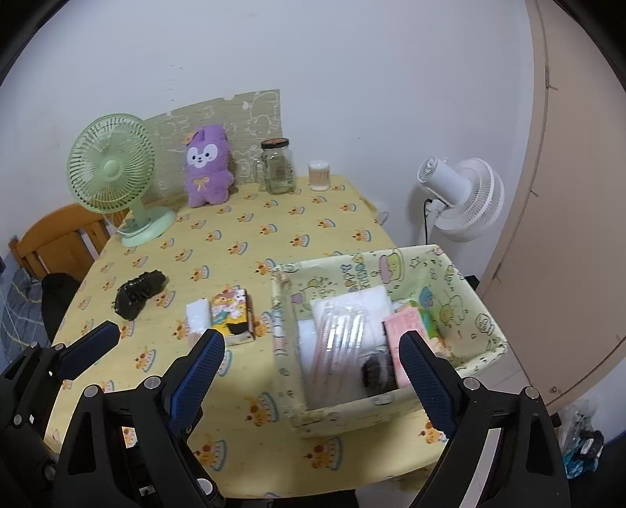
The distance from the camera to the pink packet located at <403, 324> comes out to 0.23 m.
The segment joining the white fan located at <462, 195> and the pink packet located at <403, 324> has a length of 0.58 m.
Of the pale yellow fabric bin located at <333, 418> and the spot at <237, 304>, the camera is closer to the pale yellow fabric bin located at <333, 418>.
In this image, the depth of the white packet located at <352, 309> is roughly 0.25 m.
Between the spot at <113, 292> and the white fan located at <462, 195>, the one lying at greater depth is the white fan located at <462, 195>.
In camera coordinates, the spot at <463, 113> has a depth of 0.60 m.
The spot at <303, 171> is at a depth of 0.70 m.
